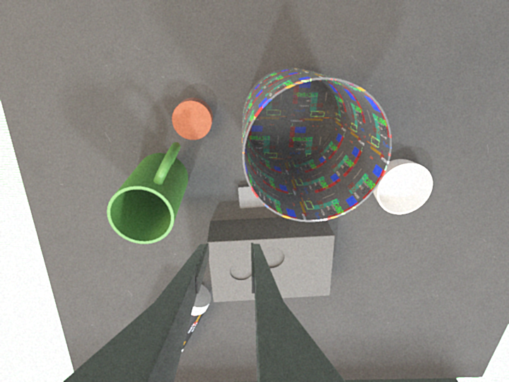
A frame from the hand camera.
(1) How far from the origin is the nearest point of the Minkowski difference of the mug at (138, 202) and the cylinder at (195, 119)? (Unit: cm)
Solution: 1.1
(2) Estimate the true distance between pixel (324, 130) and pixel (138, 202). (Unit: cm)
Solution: 25.3
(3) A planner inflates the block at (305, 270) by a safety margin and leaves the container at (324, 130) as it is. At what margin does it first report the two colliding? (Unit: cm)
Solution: 8.5
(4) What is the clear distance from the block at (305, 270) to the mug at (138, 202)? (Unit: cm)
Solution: 5.8
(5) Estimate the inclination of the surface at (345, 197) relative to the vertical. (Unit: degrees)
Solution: 0
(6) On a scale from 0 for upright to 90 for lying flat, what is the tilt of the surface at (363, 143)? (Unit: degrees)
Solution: 1
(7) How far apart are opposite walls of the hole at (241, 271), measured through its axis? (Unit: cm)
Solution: 3.2
